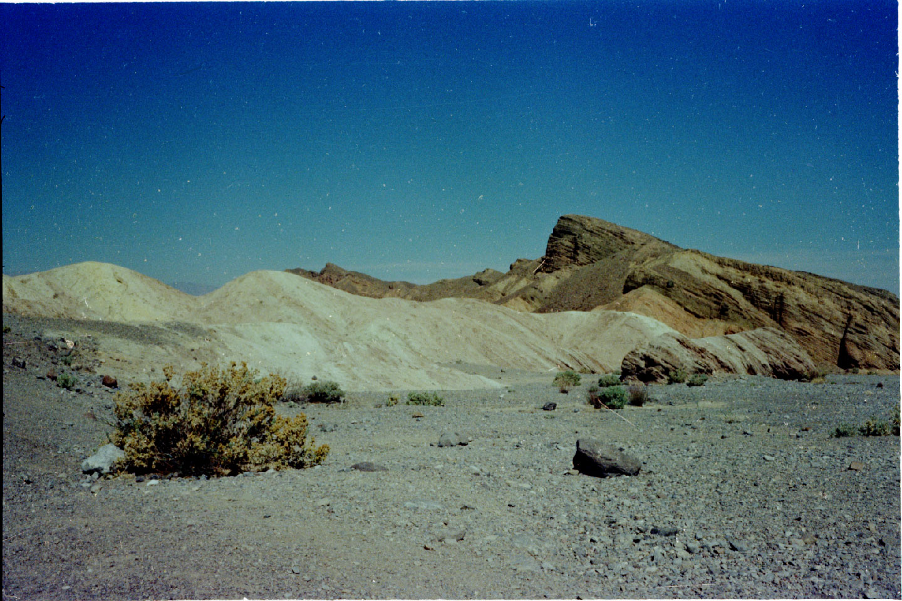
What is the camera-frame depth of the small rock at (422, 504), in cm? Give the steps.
Edges: (403, 505), (441, 505)
Physical size across the view ≈ 36.6 cm
Size in the image = 441 - 403 = 38 px
Focal length ≈ 600 px
Depth = focal length · physical size / size in the image = 600 · 36.6 / 38 = 577.9 cm
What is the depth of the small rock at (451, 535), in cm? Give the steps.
Edges: (437, 535), (465, 535)
Physical size across the view ≈ 22.6 cm
Size in the image = 465 - 437 = 28 px
Depth = focal length · physical size / size in the image = 600 · 22.6 / 28 = 484.3 cm
